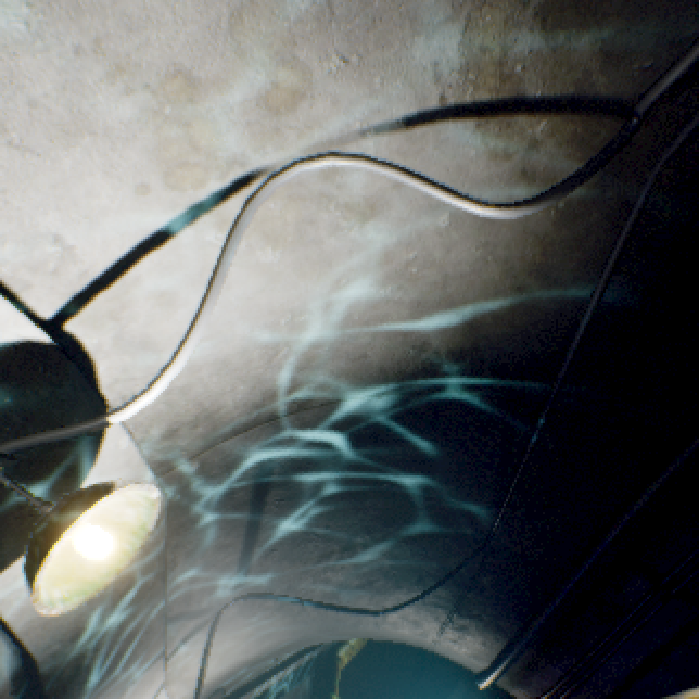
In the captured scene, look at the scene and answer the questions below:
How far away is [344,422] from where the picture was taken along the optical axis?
4127 mm

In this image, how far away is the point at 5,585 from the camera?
2.92 metres

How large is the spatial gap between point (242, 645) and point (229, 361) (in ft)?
12.0

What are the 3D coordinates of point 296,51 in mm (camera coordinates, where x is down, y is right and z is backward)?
(-808, -120, -2122)

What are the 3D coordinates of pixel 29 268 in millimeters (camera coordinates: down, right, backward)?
(-219, -931, -2350)

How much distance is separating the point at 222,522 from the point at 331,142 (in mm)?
2741

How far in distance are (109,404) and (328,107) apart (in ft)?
5.05

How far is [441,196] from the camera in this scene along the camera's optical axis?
229 centimetres

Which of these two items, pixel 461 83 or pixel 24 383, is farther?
pixel 24 383

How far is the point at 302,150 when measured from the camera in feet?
8.05

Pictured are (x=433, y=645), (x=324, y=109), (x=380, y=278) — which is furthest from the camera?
(x=433, y=645)

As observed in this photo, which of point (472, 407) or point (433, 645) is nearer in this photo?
point (472, 407)

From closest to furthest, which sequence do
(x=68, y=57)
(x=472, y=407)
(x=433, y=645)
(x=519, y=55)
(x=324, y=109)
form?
(x=68, y=57) < (x=519, y=55) < (x=324, y=109) < (x=472, y=407) < (x=433, y=645)

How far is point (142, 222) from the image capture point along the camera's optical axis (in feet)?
8.10

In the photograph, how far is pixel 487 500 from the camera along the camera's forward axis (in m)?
4.65

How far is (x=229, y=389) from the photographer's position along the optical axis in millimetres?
3490

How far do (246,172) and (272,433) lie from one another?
6.08 ft

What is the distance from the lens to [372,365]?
12.2 feet

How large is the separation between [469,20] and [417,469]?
9.90ft

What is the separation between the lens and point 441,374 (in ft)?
12.6

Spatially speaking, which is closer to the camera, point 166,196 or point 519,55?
point 519,55

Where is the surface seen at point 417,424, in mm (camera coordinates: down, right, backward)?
(470, 438, -4216)

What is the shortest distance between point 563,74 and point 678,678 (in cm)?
448
